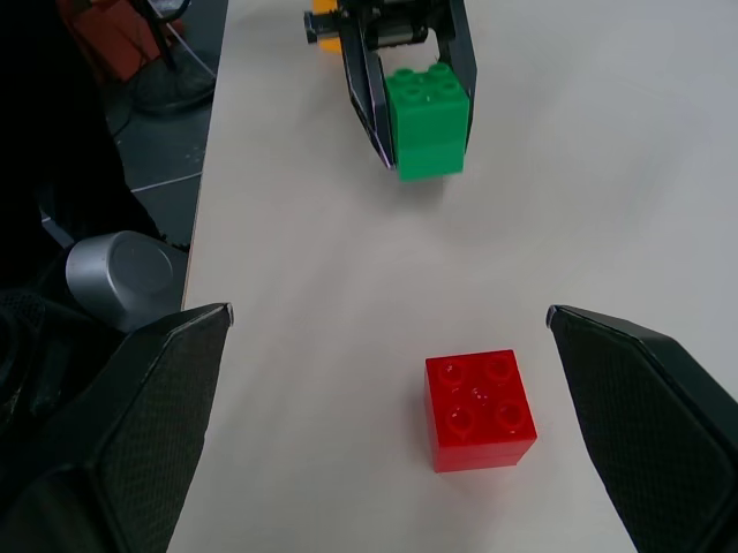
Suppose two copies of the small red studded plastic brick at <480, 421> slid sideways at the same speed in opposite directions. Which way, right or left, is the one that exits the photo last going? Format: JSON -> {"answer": "left"}
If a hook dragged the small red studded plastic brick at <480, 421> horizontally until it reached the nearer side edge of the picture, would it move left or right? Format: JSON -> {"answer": "right"}
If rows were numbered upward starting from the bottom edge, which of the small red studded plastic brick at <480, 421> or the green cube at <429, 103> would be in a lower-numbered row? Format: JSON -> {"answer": "the small red studded plastic brick"}
